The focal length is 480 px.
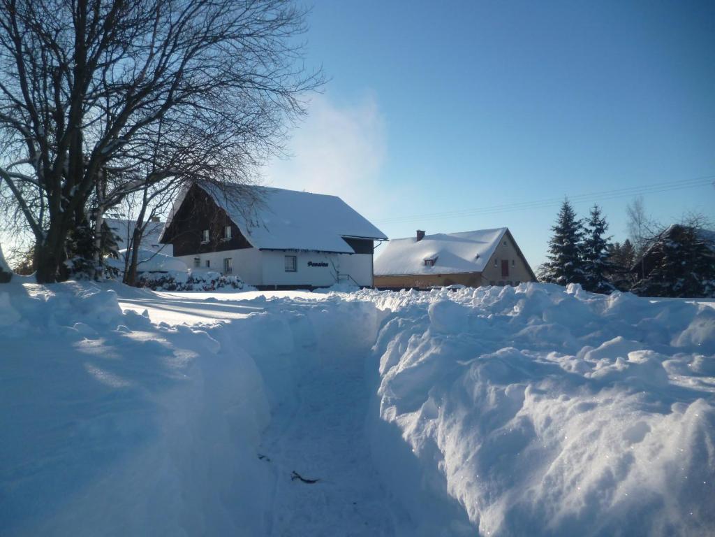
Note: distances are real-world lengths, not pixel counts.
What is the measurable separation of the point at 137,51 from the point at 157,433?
1002 cm

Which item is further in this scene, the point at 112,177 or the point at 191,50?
the point at 112,177

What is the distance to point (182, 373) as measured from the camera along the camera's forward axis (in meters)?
3.83

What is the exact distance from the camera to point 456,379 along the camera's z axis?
3.89 metres

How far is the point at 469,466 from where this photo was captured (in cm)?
296

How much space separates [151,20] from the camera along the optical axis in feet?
33.2

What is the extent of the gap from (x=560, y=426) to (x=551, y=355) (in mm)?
1459

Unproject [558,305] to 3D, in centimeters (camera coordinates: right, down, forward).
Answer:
(231, 43, 551)

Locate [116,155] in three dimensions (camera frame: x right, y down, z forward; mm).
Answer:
(-5811, -2716, 11562)

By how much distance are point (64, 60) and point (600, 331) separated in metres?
11.1

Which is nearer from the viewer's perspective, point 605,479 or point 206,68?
point 605,479

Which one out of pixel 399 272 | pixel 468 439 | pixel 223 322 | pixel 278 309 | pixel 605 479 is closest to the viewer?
pixel 605 479

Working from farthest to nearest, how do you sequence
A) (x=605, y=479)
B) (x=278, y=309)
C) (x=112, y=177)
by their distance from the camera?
(x=112, y=177), (x=278, y=309), (x=605, y=479)

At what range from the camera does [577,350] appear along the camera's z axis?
4.30m

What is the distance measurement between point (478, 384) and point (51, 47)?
10.8 metres

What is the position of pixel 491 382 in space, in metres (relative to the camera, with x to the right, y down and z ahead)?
(0.96, 0.81, 3.44)

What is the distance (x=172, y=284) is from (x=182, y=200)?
18.4ft

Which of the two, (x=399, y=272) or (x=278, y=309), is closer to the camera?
(x=278, y=309)

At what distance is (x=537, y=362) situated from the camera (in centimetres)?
365

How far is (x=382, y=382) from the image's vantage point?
5352 mm

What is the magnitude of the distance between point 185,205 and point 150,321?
27088mm

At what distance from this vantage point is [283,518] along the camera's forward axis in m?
3.67

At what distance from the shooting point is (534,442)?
268 centimetres
